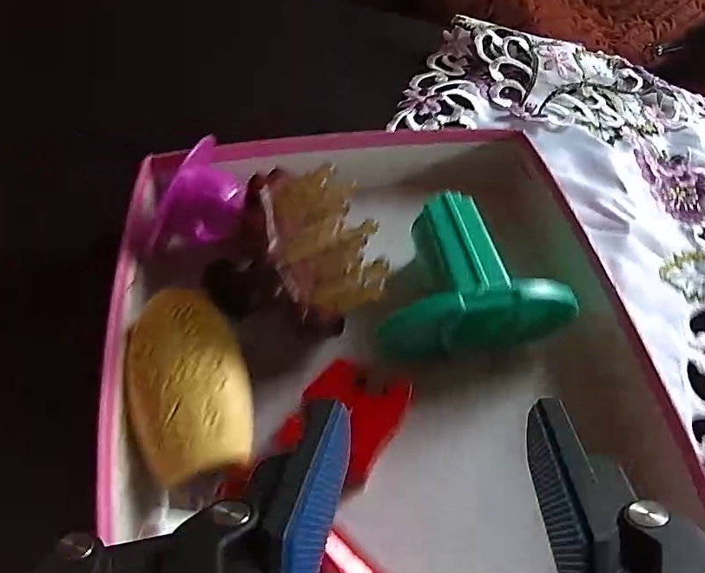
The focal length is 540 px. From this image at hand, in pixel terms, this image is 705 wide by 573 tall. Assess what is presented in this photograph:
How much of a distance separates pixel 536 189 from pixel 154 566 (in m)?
0.223

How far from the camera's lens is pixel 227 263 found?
21.1 centimetres

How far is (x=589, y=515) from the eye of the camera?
73 mm

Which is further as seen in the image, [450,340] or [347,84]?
[347,84]

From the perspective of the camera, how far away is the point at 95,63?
333 millimetres

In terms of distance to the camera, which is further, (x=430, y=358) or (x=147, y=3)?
(x=147, y=3)

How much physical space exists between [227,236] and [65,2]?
393 mm

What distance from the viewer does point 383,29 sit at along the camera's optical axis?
1.223ft

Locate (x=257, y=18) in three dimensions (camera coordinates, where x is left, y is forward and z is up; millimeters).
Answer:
(80, 375, 206)

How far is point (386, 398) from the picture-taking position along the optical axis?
0.586 feet

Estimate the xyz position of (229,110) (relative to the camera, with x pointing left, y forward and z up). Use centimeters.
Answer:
(7.5, 30.1, 10.3)

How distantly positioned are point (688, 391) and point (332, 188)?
0.593ft

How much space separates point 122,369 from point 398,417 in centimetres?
9.8

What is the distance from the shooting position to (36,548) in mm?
152

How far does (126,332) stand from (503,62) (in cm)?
28.4

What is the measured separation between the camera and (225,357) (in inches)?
6.94

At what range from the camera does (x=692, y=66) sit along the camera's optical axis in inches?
19.81

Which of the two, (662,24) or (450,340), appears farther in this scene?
(662,24)

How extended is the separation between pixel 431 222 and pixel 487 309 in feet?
0.147

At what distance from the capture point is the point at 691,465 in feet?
0.482

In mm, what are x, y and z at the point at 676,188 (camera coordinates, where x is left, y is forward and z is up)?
(-206, 293, 63)

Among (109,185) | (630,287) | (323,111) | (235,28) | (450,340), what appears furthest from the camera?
(235,28)

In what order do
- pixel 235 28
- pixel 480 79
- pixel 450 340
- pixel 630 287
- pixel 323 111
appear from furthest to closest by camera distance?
pixel 235 28, pixel 480 79, pixel 323 111, pixel 630 287, pixel 450 340
